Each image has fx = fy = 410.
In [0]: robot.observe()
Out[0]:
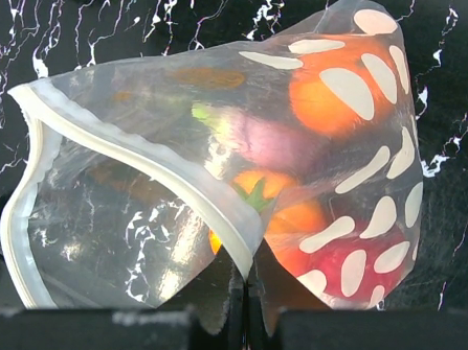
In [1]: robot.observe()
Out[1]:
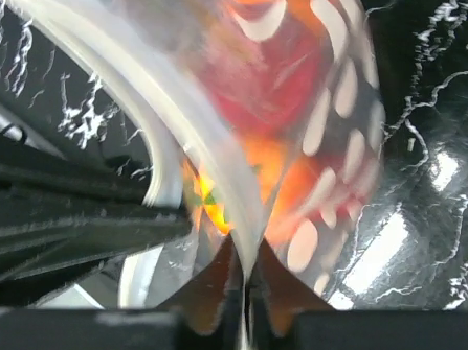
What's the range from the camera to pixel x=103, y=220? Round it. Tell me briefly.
I'd say 0.12 m.
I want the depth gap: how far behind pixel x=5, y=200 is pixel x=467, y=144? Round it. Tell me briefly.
About 0.22 m further away.
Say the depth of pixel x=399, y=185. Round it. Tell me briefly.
Around 0.36 m.
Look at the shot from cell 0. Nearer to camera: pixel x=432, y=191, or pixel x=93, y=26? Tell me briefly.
Pixel x=432, y=191.
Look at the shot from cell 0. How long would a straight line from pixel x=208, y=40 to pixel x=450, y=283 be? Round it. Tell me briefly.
approx 0.30 m
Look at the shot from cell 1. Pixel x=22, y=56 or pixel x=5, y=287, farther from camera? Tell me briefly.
Pixel x=22, y=56 is further away.
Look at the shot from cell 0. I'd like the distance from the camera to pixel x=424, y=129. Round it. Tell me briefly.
It's roughly 0.33 m from the lens.
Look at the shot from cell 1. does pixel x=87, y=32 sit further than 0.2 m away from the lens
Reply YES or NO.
NO
